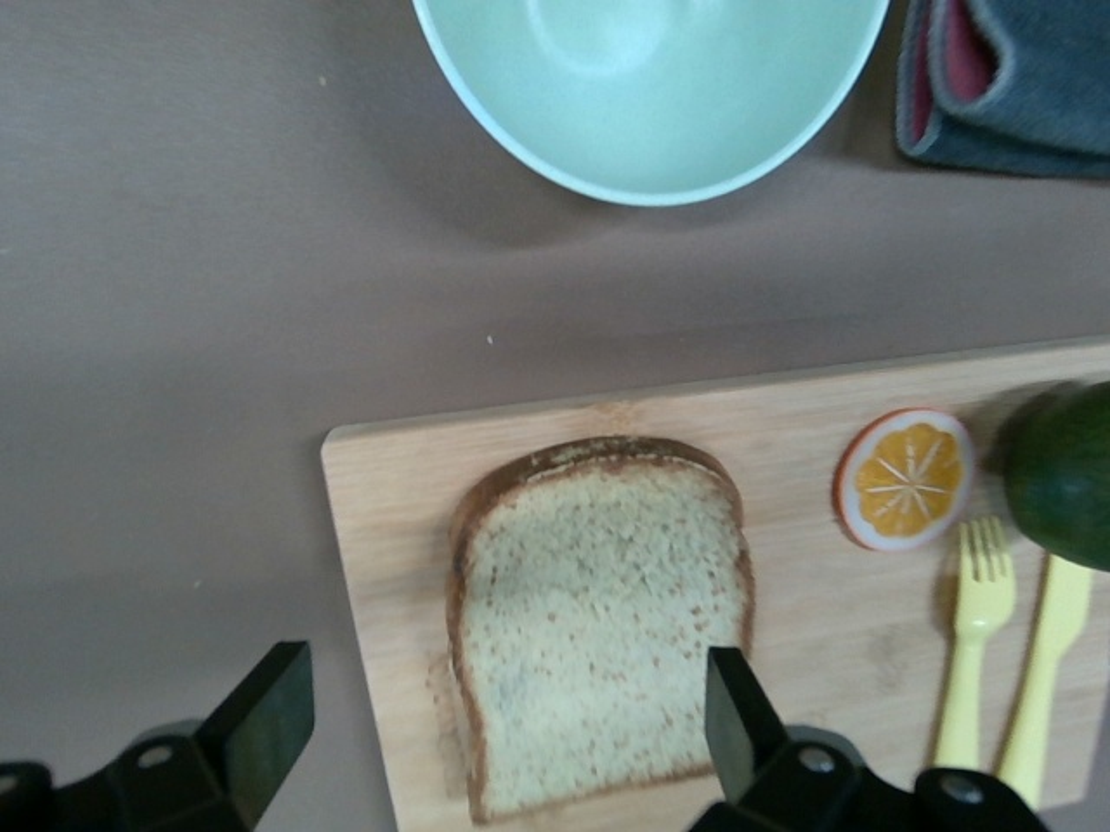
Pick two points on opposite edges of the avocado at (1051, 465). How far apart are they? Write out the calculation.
Real size ≈ 5.6 cm
Edges: (1051, 396), (1051, 553)
Size in pixels = 553 - 396 = 157 px
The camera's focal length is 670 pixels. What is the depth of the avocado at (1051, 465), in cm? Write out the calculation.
Distance from the camera = focal length × real size / size in pixels = 670 × 5.6 / 157 = 23.9 cm
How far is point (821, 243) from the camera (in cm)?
23.9
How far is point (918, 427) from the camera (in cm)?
24.7
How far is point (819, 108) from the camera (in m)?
0.17
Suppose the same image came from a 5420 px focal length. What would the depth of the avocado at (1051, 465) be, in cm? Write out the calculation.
Distance from the camera = focal length × real size / size in pixels = 5420 × 5.6 / 157 = 193.3 cm
